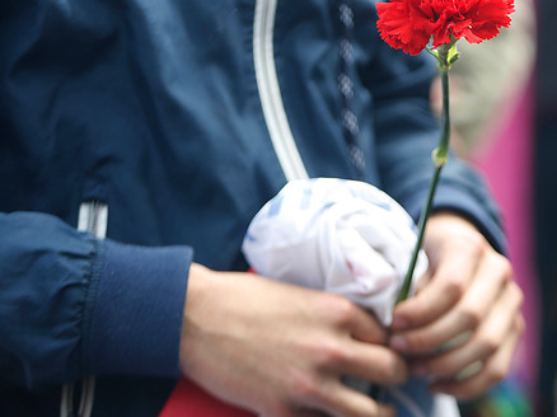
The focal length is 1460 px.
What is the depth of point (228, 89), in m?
0.984
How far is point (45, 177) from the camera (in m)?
0.948
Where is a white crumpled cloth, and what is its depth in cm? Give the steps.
Location: (336, 242)
Endpoints: (252, 220), (426, 265)
Span in the image = √((426 − 252)² + (265 − 220)²) = 180 px
Real span ≈ 12.0 cm
Depth = focal length × real span ÷ span in the image = 1460 × 12.0 ÷ 180 = 97.3 cm
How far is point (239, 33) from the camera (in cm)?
98.5
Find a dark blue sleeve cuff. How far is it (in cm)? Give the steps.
Location: (136, 310)
Endpoints: (121, 373), (150, 247)
Span in the image = √((150 − 121)² + (373 − 247)²) = 129 px
Real span ≈ 8.4 cm
Depth = focal length × real span ÷ span in the image = 1460 × 8.4 ÷ 129 = 95.1 cm
